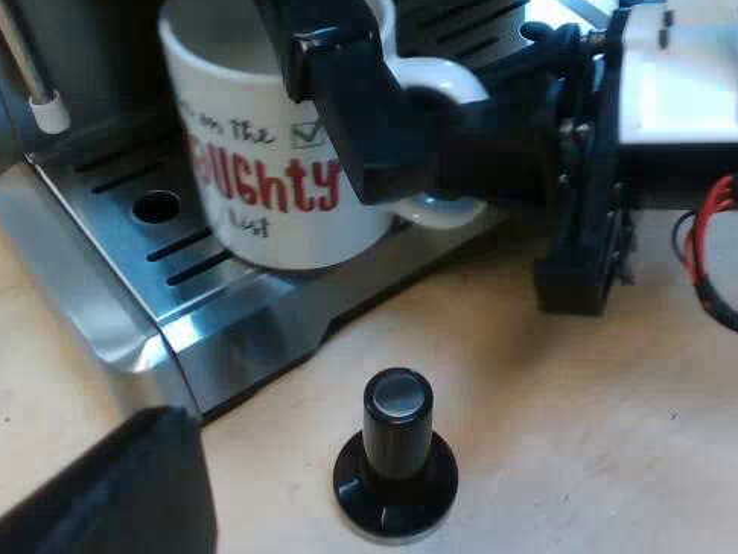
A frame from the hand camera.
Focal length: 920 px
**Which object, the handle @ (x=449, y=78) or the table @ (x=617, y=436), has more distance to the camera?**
The table.

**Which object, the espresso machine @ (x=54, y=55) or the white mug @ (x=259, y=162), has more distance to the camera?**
The espresso machine.

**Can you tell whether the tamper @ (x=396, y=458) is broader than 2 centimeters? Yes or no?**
Yes.

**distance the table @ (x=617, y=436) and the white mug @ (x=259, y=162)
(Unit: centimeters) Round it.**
19 centimeters.

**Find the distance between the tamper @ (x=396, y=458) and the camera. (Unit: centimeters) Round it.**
34 centimeters.

